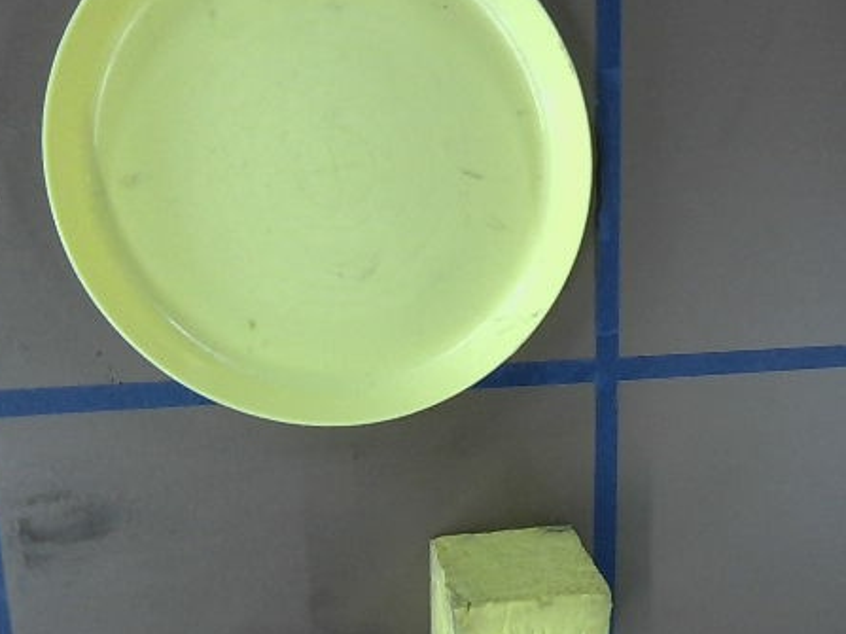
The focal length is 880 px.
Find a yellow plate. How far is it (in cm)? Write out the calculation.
Pixel: (317, 146)
Opposite edges: (44, 162), (591, 162)
Span in pixels = 591 - 44 = 547 px
True span: about 18.6 cm
Depth = focal length * true span / span in pixels = 880 * 18.6 / 547 = 29.9 cm
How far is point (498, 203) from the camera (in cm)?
33.3
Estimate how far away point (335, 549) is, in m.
0.349
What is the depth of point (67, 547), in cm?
32.6
